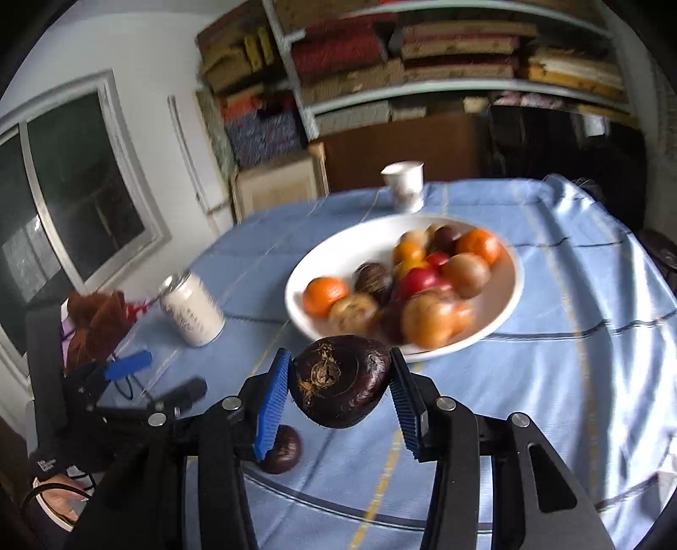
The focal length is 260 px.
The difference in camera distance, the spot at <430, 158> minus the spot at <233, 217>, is -51.8 cm.
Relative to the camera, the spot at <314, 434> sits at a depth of 18.0 cm.
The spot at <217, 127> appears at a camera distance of 134.2 cm.
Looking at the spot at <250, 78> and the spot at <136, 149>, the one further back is the spot at <250, 78>.
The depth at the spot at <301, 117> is 124.7 cm.
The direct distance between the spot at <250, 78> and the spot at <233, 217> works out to 96.3 cm.
